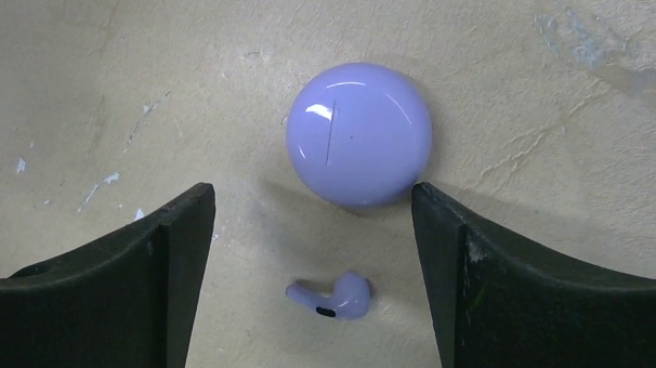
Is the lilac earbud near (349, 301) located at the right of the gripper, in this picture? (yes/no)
Yes.
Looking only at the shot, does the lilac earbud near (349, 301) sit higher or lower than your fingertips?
Lower.
